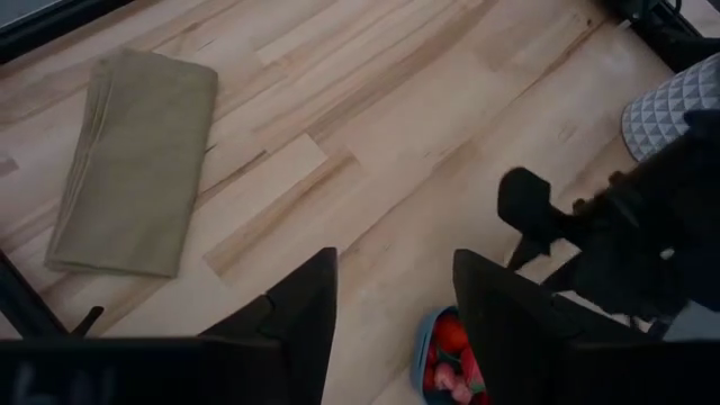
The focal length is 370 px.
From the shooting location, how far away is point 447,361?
1.263ft

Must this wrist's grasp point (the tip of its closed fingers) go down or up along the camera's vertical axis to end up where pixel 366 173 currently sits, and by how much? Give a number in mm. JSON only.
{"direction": "up", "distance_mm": 57}

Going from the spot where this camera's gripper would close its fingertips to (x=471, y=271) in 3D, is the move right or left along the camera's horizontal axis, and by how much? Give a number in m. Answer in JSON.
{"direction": "right", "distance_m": 0.017}

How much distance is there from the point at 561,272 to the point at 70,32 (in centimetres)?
60.2

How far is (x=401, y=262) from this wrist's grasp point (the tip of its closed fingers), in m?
0.316

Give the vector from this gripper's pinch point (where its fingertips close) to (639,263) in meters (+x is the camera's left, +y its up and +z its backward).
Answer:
(-0.196, -0.024, -0.159)

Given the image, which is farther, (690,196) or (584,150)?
(584,150)

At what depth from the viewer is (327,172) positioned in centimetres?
42.8

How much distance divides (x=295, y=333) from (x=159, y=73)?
1.407 feet

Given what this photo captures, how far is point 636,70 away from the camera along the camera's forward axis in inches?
22.61

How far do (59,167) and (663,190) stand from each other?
1.783 feet

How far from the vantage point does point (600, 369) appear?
0.050m

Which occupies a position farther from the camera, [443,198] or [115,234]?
[443,198]

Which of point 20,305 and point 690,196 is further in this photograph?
point 20,305

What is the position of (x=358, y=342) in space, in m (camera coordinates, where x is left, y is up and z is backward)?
(0.004, -0.147, -0.390)

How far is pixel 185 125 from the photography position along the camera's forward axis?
395 mm

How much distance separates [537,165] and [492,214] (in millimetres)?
102

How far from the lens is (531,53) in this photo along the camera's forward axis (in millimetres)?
538

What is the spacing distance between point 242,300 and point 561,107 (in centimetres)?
50.1

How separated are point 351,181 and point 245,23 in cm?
24.1

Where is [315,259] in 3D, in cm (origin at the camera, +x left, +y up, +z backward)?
(1.2, -1.4, -9.6)

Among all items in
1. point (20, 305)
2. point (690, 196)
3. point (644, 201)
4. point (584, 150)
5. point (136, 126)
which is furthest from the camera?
point (584, 150)

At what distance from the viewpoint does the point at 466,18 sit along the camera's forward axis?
0.528 meters

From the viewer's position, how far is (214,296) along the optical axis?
372 millimetres

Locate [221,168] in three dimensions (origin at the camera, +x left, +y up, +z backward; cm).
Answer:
(15.7, 4.2, -40.4)

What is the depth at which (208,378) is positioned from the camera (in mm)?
36

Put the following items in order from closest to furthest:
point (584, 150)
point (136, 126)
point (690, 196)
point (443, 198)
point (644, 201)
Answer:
point (690, 196) → point (644, 201) → point (136, 126) → point (443, 198) → point (584, 150)
